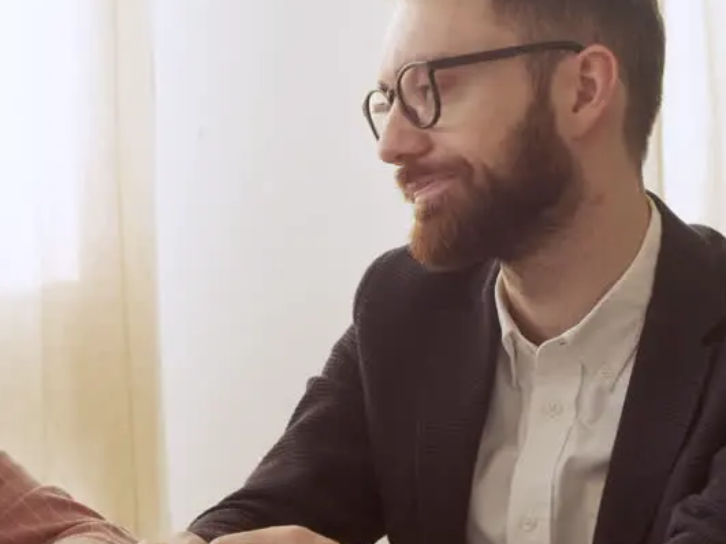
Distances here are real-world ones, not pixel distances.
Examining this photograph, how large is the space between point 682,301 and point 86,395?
161cm

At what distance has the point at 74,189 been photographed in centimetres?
316

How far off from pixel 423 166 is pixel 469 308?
0.16m

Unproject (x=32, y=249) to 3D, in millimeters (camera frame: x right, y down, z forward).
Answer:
(-570, -39, 3122)

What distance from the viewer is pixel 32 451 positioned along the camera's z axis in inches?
123

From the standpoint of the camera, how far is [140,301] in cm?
320

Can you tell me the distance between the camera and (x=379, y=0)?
345cm

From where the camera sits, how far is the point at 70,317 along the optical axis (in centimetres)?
315

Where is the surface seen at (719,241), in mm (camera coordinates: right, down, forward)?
(378, -33, 1898)

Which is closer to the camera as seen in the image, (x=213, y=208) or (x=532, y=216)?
(x=532, y=216)

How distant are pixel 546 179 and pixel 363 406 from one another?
0.31m

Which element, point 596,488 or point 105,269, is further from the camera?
point 105,269

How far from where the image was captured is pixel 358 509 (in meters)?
1.90

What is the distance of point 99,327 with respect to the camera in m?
3.17

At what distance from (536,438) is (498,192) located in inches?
10.3

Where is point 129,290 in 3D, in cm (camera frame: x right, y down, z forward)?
(-41, 3, 320)

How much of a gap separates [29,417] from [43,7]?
2.34 feet

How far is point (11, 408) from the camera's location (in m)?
3.11

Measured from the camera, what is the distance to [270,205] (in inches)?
135

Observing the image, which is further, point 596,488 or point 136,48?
point 136,48

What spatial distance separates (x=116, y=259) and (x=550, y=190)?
1433mm
